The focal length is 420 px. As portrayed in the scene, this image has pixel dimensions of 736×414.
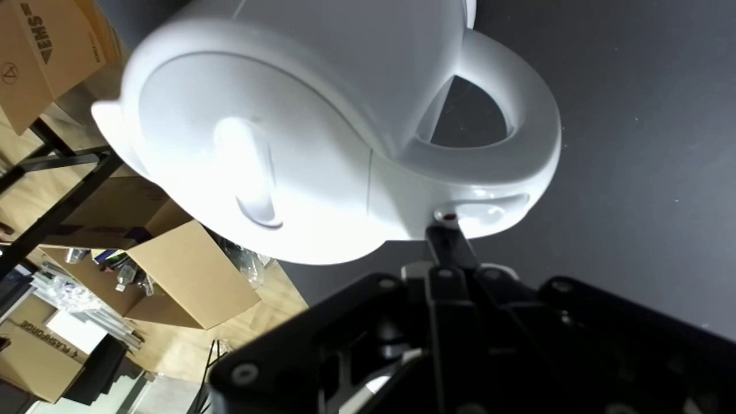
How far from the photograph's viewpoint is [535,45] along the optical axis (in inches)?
10.98

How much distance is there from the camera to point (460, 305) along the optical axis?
0.341 feet

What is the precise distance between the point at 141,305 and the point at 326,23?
232.9 cm

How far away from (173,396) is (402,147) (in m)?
4.80

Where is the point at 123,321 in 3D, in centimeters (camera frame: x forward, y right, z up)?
(335.2, -195.1, -88.6)

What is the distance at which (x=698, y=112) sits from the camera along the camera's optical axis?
279 mm

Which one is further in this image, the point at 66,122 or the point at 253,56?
the point at 66,122

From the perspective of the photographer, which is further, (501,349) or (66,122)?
(66,122)

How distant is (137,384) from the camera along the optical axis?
4236 millimetres

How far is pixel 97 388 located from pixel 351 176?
13.881 feet

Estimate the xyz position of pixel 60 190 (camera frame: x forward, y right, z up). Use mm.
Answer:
(2196, -1607, 99)

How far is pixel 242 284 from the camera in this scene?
1774 millimetres

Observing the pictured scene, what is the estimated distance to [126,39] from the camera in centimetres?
37.5

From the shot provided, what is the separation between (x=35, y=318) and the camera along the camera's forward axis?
3060 mm

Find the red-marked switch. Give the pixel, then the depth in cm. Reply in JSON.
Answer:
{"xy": [450, 217], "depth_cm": 15.9}

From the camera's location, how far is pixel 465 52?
0.21 m

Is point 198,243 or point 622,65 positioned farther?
point 198,243

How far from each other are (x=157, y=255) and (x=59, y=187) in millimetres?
1058
